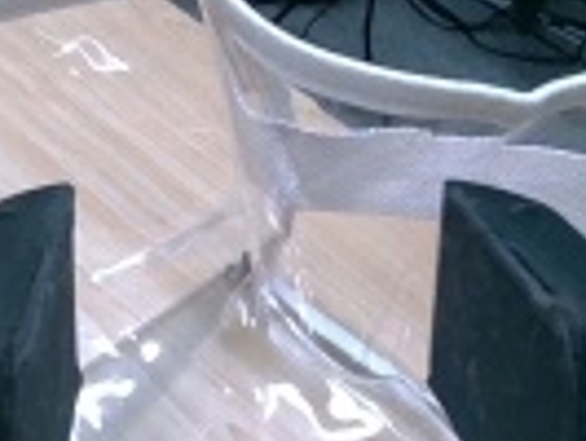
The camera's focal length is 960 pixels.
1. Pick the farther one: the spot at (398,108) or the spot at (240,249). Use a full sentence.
Looking at the spot at (398,108) and the spot at (240,249), the one further back is the spot at (240,249).
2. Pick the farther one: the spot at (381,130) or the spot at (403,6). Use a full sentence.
Looking at the spot at (381,130) and the spot at (403,6), the one further back is the spot at (403,6).
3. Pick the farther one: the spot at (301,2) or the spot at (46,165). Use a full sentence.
Looking at the spot at (301,2) and the spot at (46,165), the one further back is the spot at (301,2).
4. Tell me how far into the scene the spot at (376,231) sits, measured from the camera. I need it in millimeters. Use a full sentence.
The depth of the spot at (376,231) is 443 mm.
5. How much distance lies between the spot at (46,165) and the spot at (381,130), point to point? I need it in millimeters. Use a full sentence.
The distance of the spot at (46,165) from the spot at (381,130) is about 231 mm.
